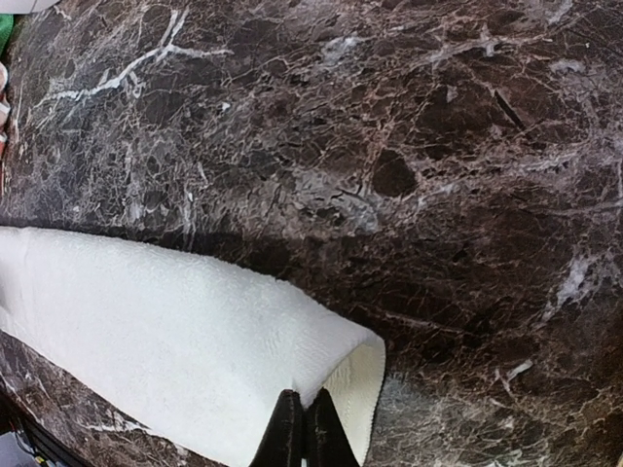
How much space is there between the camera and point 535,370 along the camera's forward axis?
0.098m

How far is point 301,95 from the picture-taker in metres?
0.124

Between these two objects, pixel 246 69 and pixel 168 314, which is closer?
pixel 246 69

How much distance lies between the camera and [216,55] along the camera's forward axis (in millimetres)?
138

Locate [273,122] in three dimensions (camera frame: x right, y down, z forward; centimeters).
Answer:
(-1.2, -4.6, 13.0)

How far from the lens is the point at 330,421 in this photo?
0.073 metres

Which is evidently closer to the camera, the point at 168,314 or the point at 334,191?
the point at 334,191

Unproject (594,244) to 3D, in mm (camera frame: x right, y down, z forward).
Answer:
(103, 4, 87)

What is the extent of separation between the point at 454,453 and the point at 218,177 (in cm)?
16.0

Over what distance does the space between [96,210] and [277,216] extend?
12.9 cm

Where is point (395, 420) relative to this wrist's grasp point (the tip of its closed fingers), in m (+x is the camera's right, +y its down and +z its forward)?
(0.039, 0.026, 0.028)

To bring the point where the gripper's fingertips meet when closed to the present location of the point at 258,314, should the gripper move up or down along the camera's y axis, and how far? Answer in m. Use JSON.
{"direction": "up", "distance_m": 0.020}

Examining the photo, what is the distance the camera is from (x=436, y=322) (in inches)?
4.42

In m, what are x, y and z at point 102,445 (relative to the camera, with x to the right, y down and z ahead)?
(-0.183, 0.193, 0.225)

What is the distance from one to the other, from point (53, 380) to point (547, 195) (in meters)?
0.406

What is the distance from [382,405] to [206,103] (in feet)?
0.503

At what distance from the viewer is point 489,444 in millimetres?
105

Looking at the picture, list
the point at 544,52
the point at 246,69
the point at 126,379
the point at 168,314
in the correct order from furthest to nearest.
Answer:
1. the point at 126,379
2. the point at 168,314
3. the point at 246,69
4. the point at 544,52

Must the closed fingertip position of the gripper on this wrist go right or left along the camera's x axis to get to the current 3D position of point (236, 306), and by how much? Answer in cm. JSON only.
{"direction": "left", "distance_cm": 2.8}

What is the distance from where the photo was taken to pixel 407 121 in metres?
0.110

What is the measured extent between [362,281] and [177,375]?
0.116 m

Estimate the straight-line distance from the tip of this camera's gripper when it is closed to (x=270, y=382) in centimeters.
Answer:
3.9

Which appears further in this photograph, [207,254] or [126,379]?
[126,379]

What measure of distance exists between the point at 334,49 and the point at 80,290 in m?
0.212

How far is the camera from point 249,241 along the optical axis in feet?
0.457

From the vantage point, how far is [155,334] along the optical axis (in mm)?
164

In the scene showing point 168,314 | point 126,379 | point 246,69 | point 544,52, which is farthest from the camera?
point 126,379
